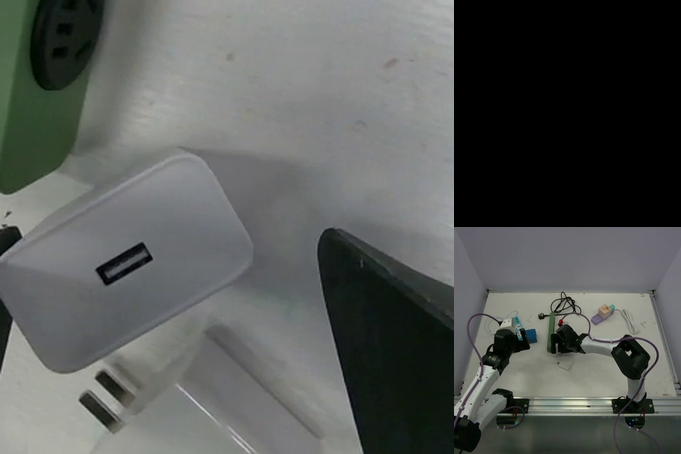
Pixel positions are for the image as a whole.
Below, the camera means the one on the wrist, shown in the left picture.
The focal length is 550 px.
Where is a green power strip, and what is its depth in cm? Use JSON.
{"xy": [5, 43], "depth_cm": 13.1}
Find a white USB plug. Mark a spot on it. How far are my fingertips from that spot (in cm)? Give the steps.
Where the fingertips would meet: pixel (170, 242), depth ≈ 14.9 cm
White USB plug: pixel (124, 273), depth ≈ 12.0 cm
Ahead = object depth − fingertip depth = 12.0 − 14.9 = -2.9 cm
Right of the fingertips ≈ -1.0 cm
Down from the fingertips ≈ 0.3 cm
Total distance = √(ahead² + right² + down²) = √((-2.9)² + (-1.0)² + 0.3²) = 3.1 cm
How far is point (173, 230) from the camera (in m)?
0.119
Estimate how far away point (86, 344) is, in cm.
12.3
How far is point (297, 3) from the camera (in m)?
0.151
